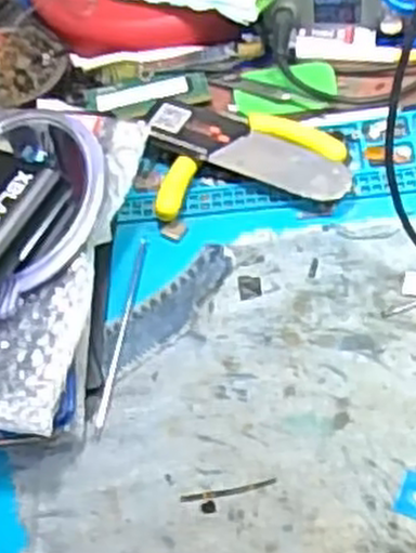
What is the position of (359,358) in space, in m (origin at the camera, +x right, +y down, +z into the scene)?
(0.071, 0.039, 0.386)

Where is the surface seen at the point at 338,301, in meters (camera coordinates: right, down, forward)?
(0.064, 0.012, 0.407)

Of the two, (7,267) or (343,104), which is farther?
(343,104)

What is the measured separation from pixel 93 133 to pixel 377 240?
0.502 ft

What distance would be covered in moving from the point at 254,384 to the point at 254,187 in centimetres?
11.6

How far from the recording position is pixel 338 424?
367mm

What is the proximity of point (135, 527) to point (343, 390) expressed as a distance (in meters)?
0.112

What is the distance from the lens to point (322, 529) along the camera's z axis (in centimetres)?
33.8

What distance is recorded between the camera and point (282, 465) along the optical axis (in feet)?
1.179

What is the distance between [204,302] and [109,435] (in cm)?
8.1

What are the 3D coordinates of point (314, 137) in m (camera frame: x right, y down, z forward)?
(0.057, -0.072, 0.451)

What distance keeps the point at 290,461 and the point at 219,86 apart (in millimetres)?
236

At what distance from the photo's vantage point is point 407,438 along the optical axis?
14.12 inches

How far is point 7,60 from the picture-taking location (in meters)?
0.527

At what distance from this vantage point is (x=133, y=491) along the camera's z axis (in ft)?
1.188

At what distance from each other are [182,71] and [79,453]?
24.3 cm

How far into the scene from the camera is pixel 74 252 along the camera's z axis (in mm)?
400

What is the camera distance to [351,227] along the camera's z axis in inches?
16.86

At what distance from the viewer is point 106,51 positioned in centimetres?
52.6
